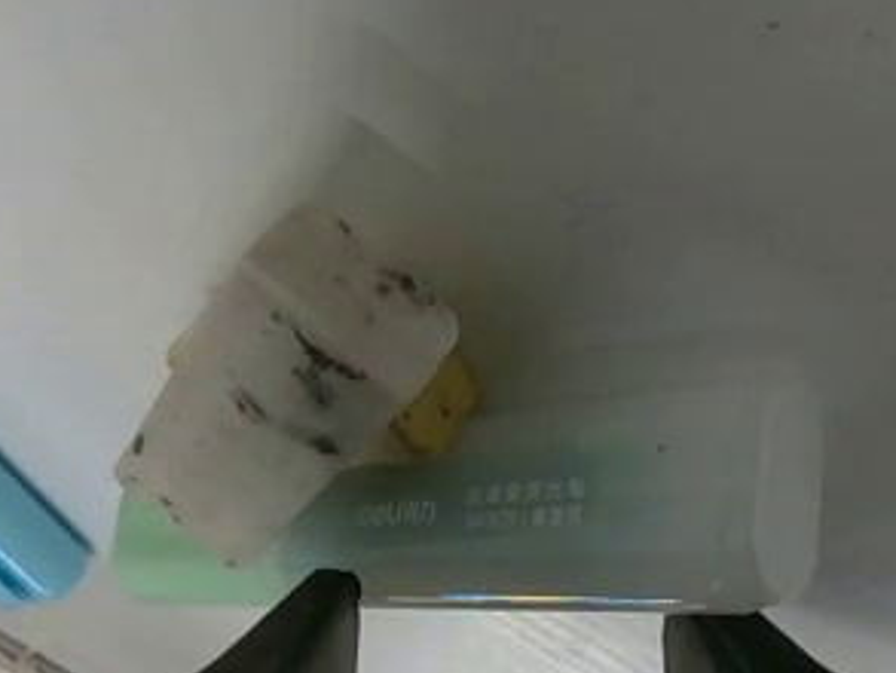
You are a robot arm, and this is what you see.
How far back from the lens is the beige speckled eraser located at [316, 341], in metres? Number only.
0.120
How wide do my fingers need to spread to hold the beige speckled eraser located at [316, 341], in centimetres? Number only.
2.2
